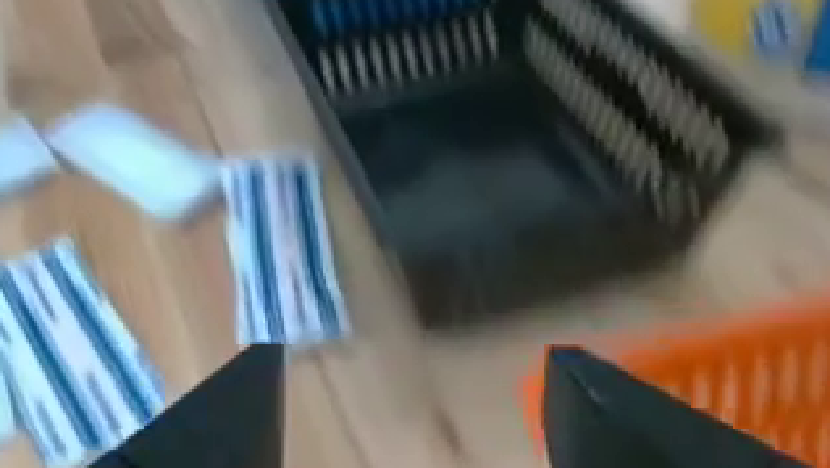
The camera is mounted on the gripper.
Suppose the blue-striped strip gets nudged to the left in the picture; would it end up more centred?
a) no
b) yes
a
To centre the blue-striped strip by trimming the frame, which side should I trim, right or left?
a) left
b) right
b
